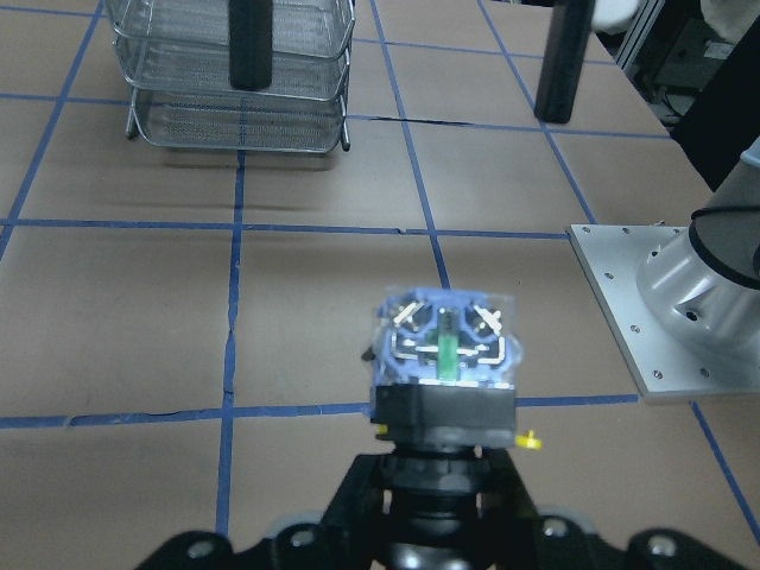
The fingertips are 0.332 m off the table.
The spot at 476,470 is 0.356 m above the table.
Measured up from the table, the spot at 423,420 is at 0.363 m.
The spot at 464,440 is 0.362 m above the table.
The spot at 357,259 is 0.000 m above the table.
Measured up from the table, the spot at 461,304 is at 0.375 m.
